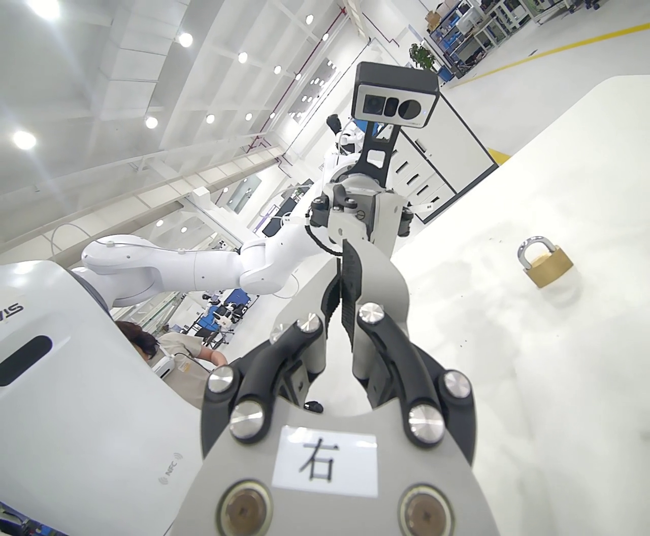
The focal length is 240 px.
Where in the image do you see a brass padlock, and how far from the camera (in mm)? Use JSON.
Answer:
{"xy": [548, 265], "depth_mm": 261}

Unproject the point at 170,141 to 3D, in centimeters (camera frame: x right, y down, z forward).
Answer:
(-287.3, -209.0, 426.2)

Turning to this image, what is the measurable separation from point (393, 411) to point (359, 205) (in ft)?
0.577

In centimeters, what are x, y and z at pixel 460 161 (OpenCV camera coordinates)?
(112.7, -80.3, 202.1)

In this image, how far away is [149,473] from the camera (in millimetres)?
278

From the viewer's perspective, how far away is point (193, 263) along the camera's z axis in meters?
0.495

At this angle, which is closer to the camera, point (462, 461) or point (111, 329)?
point (462, 461)

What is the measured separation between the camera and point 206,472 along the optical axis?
4.7cm

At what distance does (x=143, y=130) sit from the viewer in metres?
3.604

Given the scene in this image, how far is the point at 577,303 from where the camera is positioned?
23.1cm

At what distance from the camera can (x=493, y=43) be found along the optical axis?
14.931 ft

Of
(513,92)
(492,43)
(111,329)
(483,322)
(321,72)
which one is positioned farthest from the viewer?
(321,72)

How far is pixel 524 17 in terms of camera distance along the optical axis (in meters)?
4.056

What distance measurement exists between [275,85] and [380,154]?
695.6 centimetres

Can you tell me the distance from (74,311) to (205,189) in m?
5.281

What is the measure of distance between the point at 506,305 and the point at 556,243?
0.102 meters

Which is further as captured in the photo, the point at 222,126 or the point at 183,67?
the point at 222,126

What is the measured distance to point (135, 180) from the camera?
4134 mm
